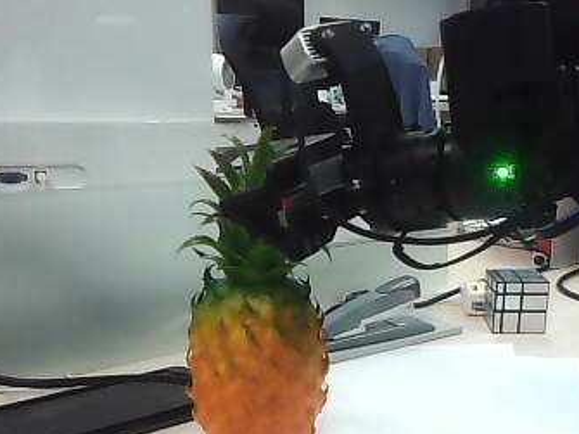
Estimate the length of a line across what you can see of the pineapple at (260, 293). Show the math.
Actual size ≈ 7.7 cm
Opposite edges: (198, 296), (309, 291)
Size in pixels = √((309 - 198)² + (296 - 291)²) = 111 px
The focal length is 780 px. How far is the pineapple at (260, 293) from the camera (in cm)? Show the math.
Distance from the camera = focal length × actual size / size in pixels = 780 × 7.7 / 111 = 54.1 cm
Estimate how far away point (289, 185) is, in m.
0.455
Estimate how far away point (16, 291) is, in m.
0.665
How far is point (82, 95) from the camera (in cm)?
79.0
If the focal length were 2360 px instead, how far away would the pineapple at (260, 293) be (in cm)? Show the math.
Distance from the camera = focal length × actual size / size in pixels = 2360 × 7.7 / 111 = 163.7 cm
